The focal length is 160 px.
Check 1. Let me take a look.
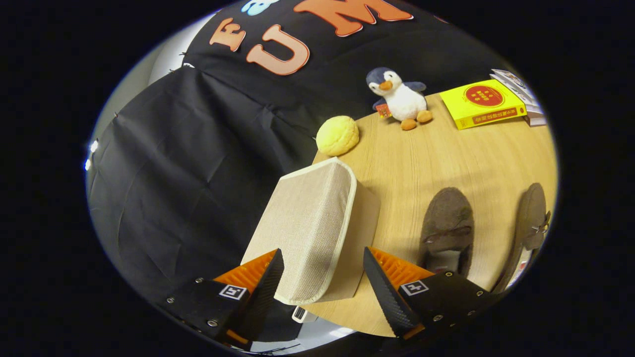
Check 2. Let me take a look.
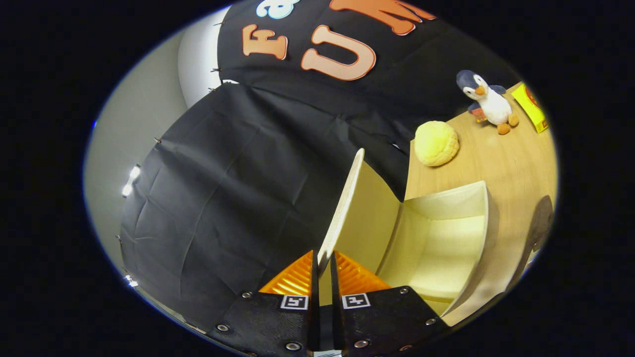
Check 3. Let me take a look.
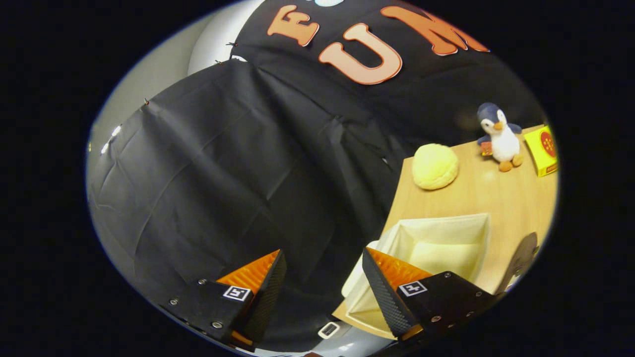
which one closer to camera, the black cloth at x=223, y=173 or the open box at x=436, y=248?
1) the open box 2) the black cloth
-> 1
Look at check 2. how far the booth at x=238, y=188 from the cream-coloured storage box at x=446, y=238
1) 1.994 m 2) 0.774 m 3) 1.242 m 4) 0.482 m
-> 2
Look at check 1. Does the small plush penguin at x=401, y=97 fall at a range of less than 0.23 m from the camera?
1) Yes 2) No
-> 2
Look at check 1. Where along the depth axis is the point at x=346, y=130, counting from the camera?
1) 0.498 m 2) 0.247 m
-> 1
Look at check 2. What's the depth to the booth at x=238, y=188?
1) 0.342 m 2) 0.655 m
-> 2
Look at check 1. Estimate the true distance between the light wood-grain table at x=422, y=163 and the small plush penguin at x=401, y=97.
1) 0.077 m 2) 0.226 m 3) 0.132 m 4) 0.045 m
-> 2
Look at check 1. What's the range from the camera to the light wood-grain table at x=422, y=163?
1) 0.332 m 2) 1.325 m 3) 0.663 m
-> 1
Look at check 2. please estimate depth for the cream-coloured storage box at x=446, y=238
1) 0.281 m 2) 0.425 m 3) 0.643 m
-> 1
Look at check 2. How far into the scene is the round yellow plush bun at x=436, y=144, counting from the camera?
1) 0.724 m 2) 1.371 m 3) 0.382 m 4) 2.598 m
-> 3
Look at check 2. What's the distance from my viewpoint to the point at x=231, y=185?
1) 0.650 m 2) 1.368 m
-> 1
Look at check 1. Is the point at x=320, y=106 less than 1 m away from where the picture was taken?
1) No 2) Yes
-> 2
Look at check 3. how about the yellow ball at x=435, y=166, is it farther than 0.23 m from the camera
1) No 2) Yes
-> 2
